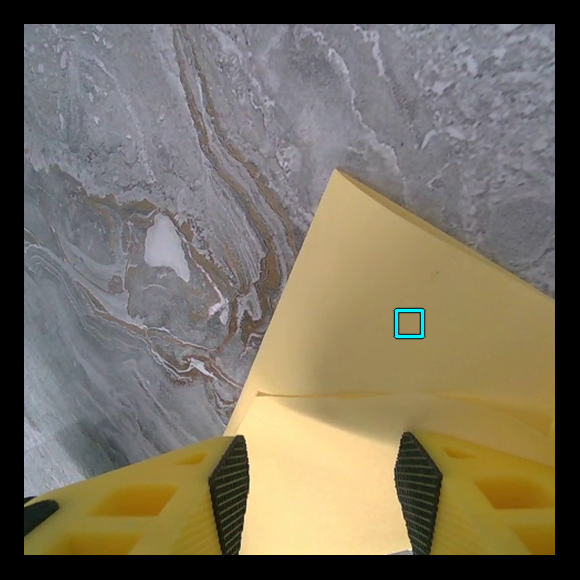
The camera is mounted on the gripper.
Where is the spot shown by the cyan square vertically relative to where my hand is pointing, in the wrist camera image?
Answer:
up 30 millimetres
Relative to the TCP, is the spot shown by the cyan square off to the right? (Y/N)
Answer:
Y
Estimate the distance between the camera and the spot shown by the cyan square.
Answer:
85 millimetres
